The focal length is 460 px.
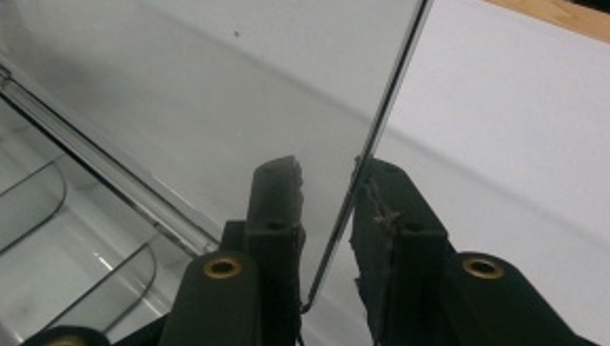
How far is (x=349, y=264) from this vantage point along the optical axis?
0.582 ft

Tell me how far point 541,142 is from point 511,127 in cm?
1.5

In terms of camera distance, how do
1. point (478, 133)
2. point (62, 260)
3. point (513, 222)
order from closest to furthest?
point (62, 260) < point (513, 222) < point (478, 133)

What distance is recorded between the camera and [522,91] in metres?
0.250

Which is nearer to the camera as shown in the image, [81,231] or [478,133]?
[81,231]

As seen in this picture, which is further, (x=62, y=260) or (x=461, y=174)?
(x=461, y=174)

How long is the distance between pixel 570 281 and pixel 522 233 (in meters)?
0.024

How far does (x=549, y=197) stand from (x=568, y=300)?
1.93 inches

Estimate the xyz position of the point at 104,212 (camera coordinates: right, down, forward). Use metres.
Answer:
(-0.084, 0.016, 0.187)

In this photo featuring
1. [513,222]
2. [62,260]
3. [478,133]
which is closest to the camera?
[62,260]

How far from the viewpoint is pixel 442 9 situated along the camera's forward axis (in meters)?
0.304

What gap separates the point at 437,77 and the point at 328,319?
0.155 m

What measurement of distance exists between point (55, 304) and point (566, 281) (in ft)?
0.621

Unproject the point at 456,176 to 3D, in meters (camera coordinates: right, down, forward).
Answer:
(0.068, 0.001, 0.210)

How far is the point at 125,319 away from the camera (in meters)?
0.158

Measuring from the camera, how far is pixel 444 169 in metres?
0.212

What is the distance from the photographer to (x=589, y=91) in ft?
0.822

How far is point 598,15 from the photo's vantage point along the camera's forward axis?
13.48 inches

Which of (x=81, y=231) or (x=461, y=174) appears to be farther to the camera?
(x=461, y=174)

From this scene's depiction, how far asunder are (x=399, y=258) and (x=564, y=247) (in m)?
0.142

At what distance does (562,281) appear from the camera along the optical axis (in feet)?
0.578

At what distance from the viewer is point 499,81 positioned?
0.255m

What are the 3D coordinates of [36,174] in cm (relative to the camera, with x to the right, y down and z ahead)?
(-12.1, 0.0, 20.0)
